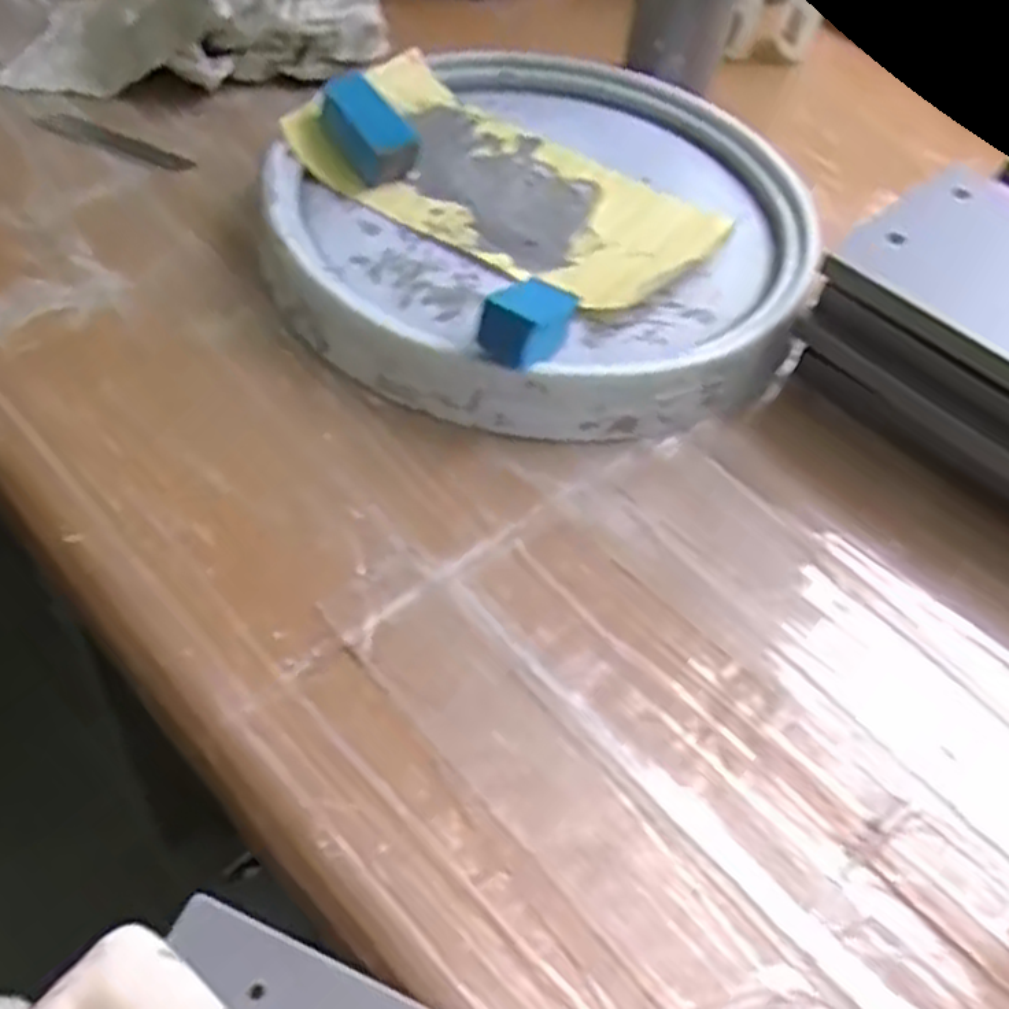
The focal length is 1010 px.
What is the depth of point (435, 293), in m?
0.498
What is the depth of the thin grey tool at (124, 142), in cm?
57.7
